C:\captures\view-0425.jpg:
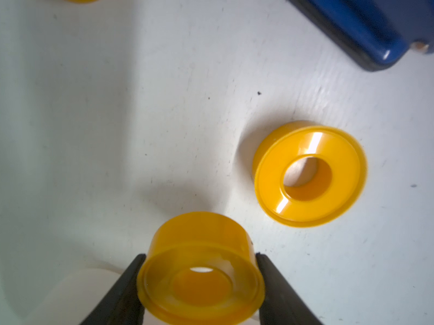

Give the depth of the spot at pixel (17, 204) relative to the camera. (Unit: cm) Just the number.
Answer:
13.4
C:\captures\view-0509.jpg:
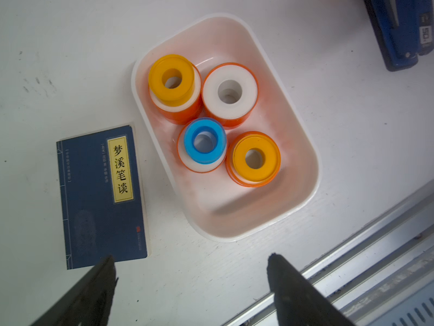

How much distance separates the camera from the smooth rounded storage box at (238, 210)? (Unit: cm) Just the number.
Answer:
26.6
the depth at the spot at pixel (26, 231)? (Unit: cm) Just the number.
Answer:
25.9
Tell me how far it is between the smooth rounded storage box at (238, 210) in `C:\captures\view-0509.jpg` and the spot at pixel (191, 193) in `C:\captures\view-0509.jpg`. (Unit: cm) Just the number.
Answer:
7.1
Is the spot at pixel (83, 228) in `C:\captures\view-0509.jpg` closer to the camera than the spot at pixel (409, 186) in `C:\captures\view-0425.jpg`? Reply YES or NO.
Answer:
NO
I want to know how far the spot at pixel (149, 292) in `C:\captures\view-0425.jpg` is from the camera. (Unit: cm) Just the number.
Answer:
7.7
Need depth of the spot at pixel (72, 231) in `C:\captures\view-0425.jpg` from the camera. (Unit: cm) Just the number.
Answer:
14.1
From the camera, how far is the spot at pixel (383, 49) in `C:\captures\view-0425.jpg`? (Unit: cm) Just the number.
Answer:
8.4
